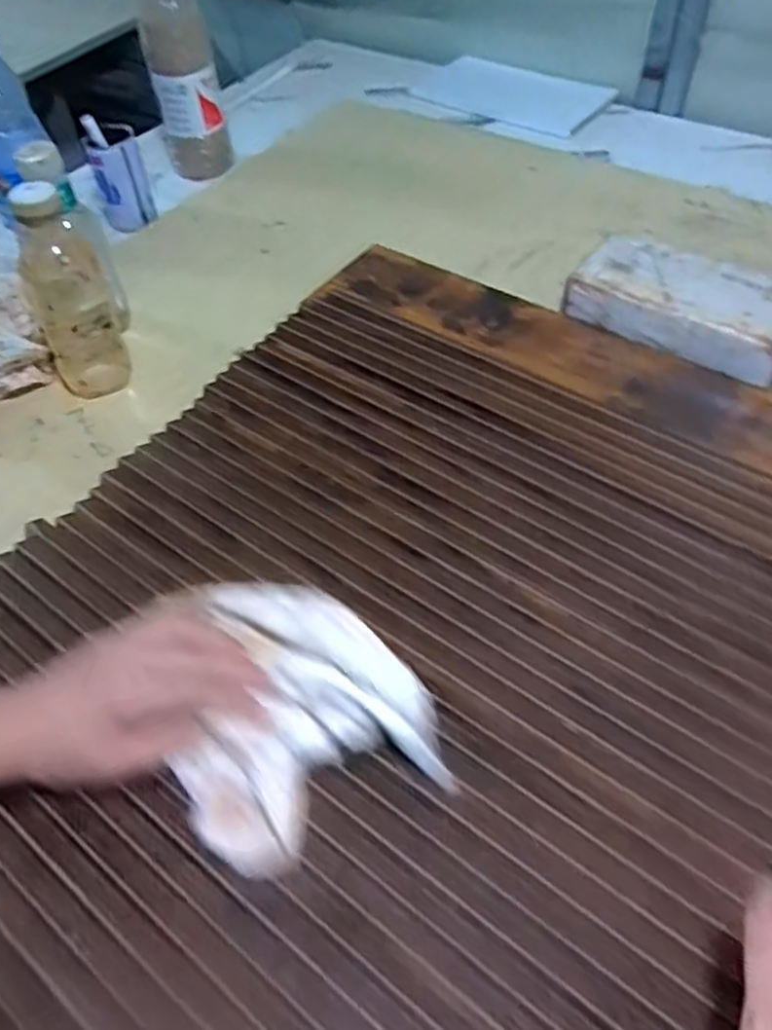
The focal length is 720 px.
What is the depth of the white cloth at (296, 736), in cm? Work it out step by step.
Endpoints: (274, 583), (274, 879)
Actual size ≈ 18.4 cm
Size in pixels = 879 − 583 = 296 px
Depth = focal length × actual size / size in pixels = 720 × 18.4 / 296 = 44.8 cm
